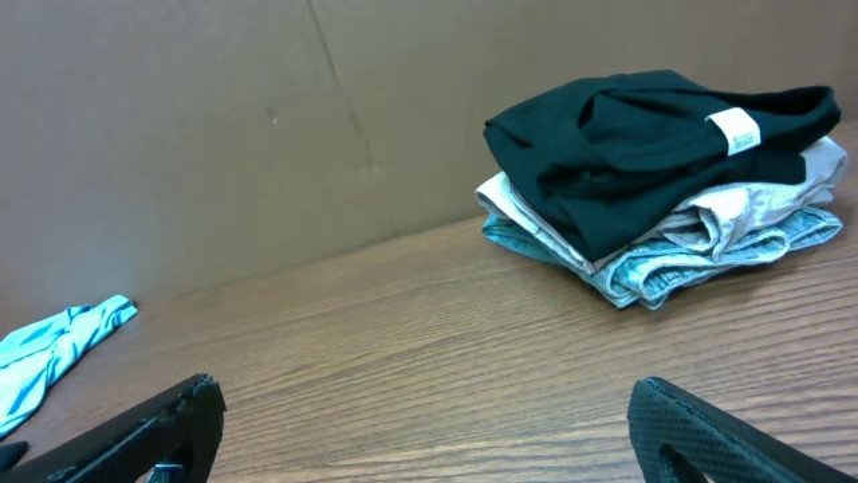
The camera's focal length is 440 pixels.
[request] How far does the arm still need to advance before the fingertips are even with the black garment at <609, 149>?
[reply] Counting only the direction the gripper points, the black garment at <609, 149> is ahead of the jaw tips by 0.261 m.
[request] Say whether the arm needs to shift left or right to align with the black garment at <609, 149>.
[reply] To center on the black garment at <609, 149>, the arm must translate right.
